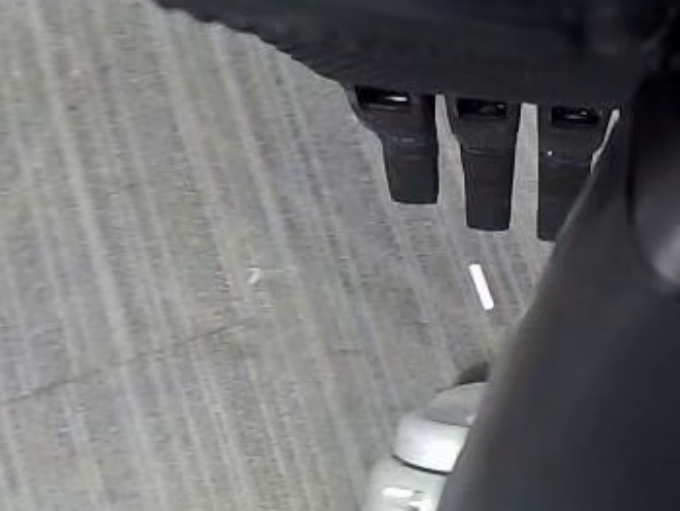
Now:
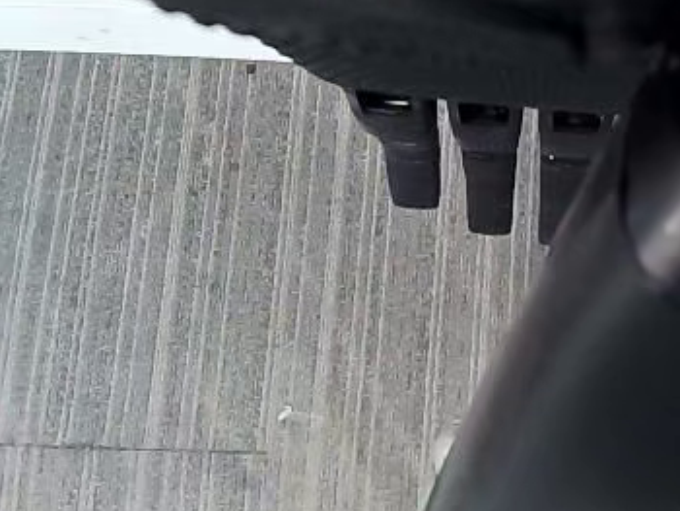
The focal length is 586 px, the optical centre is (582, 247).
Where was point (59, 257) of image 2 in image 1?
out of view
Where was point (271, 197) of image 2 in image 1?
[157, 86]
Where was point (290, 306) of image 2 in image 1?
[219, 178]
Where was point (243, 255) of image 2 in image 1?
[150, 147]
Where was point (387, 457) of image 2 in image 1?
[375, 278]
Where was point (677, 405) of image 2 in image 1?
on the gripper
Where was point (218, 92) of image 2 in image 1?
[62, 7]
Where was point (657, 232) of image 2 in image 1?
moved
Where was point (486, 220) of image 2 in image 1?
on the gripper
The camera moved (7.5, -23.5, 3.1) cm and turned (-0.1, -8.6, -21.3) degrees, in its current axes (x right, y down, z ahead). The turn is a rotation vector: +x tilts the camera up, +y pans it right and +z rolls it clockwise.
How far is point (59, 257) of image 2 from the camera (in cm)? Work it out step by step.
In image 1: out of view, so can't triangulate
Depth: about 59.2 cm
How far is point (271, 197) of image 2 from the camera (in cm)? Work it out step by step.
In image 1: (157, 86)
Lens distortion: small
With the camera's turn undone = (157, 86) rotated by (0.1, 8.6, 21.3) degrees = (354, -19)
Disparity in y = -19 - 197 = -216 px
Pixels from centre = -19 - 247 = -266 px
Depth = (focal length * move down - pixels from centre * move ahead) / disparity = (586 * (-23.5) - (-266) * 3.1) / (-216) = (-13771 - (-824.6)) / (-216) = -12946.4 / (-216) = 59.9 cm
